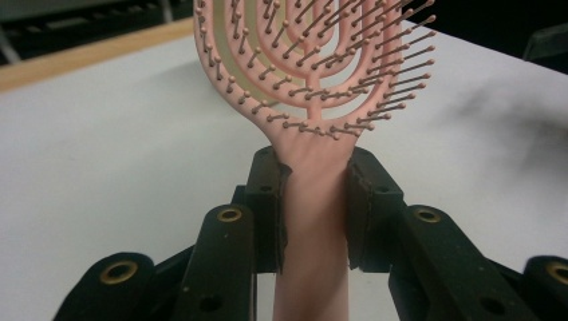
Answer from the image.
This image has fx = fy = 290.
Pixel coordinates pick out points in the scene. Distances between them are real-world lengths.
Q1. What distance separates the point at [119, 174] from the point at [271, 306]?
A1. 0.152 m.

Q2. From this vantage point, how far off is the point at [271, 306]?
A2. 0.168 m.

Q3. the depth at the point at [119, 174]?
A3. 0.225 m.

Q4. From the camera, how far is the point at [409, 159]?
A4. 0.263 m.

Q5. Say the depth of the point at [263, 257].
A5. 0.077 m.

